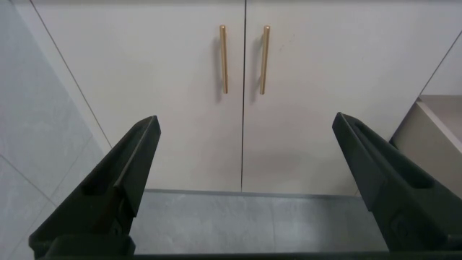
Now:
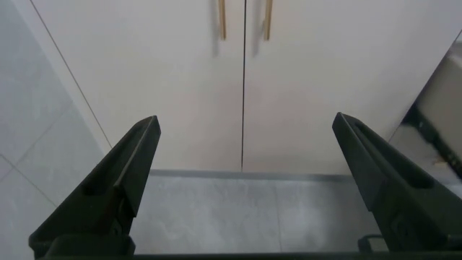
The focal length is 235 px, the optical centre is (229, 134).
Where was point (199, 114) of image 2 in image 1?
[203, 146]
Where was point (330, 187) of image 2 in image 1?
[322, 204]
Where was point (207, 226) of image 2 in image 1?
[210, 241]
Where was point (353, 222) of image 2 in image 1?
[342, 238]
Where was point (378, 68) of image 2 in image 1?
[359, 112]
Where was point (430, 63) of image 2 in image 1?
[403, 109]
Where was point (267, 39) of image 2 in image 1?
[262, 92]
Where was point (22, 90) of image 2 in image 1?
[52, 132]
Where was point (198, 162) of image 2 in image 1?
[202, 183]
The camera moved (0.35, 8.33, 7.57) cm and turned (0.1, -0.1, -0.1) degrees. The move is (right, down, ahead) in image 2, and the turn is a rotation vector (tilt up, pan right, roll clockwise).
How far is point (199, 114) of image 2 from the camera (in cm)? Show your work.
In image 1: (203, 146)
Lens distortion: small
Without the rotation = (203, 146) rotated by (-0.1, 0.1, 0.1) degrees = (203, 146)
Shift in y = 146 - 114 = 32 px
Pixels from centre = 146 - 134 = 12 px
Depth = (focal length * move down - pixels from centre * move ahead) / shift = (235 * 8.33 - 12 * 7.57) / 32 = (1957.55 - 90.84) / 32 = 1866.71 / 32 = 58.3 cm
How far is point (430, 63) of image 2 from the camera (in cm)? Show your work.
In image 1: (403, 109)
Lens distortion: too large to triangulate
Depth by eye ≈ 44.6 cm
